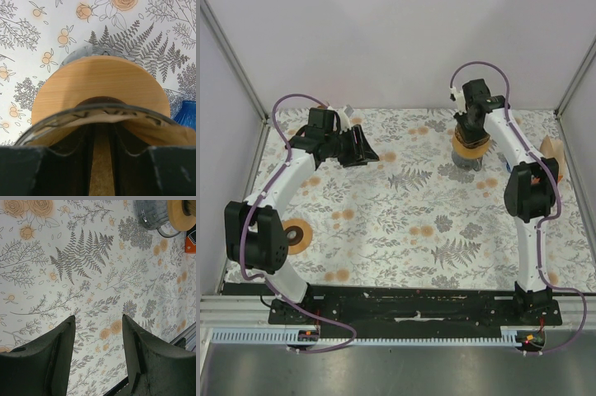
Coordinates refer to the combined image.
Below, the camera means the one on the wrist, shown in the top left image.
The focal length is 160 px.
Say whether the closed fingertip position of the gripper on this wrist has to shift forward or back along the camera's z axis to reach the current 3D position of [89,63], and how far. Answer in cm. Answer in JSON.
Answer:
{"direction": "back", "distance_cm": 2.7}

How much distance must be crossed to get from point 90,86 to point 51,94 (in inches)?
1.26

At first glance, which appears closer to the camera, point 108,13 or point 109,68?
point 109,68

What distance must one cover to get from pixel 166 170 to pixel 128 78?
99 millimetres

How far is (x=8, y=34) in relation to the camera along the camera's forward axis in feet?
0.67

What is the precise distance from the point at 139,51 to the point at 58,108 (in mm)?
155

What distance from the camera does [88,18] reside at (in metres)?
0.21

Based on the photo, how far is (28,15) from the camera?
199mm

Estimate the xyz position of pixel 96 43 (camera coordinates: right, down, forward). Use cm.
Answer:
(-0.1, -7.5, 22.1)

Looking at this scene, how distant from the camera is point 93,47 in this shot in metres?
0.22

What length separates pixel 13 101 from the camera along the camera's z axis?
23.7 centimetres

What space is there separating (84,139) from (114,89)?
5.2 cm

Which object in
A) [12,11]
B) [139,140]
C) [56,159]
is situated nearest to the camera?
[56,159]

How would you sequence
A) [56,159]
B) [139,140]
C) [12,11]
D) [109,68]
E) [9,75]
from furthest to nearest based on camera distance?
1. [9,75]
2. [12,11]
3. [109,68]
4. [139,140]
5. [56,159]

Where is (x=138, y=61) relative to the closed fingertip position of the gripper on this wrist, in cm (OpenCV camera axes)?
(5.8, -7.2, 8.8)

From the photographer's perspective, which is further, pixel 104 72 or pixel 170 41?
pixel 170 41

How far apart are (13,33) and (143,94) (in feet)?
0.59

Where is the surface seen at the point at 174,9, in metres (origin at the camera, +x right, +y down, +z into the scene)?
(0.106, -0.122, 0.217)

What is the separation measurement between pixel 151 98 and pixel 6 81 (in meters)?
0.20

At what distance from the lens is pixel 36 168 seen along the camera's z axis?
0.115ft

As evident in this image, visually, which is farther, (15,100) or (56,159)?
(15,100)

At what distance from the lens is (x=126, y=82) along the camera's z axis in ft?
0.42

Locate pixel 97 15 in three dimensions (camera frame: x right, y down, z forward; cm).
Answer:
(0.0, -10.7, 20.8)

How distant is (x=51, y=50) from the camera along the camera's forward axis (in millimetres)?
217

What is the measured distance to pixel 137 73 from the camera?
0.412 feet

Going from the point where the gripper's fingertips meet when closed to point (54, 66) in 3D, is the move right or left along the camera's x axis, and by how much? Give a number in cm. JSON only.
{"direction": "left", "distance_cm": 6.3}

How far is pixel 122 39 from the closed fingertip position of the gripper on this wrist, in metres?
0.13
